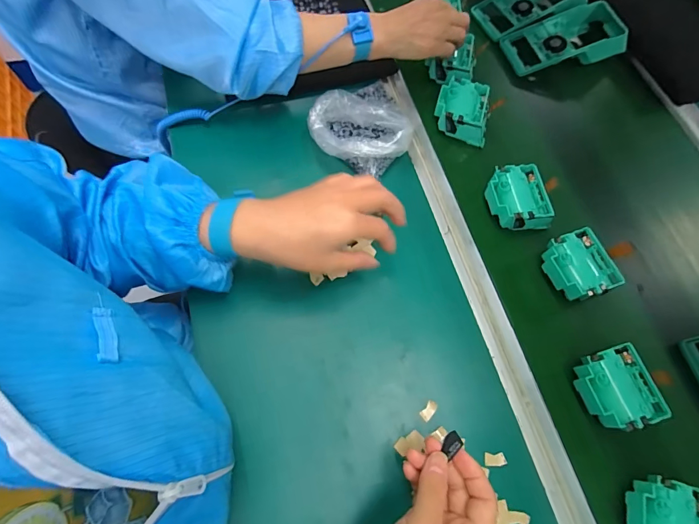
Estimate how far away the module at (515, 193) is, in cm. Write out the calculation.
Opposite edges: (484, 196), (548, 196)
Actual size ~ 8.1 cm
Size in the image = 548 - 484 = 64 px
Focal length ~ 380 px
Depth = focal length * actual size / size in the image = 380 * 8.1 / 64 = 48.1 cm
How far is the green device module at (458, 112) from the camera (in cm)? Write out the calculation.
Opposite edges: (464, 78), (464, 142)
Actual size ~ 8.9 cm
Size in the image = 142 - 78 = 64 px
Depth = focal length * actual size / size in the image = 380 * 8.9 / 64 = 52.8 cm
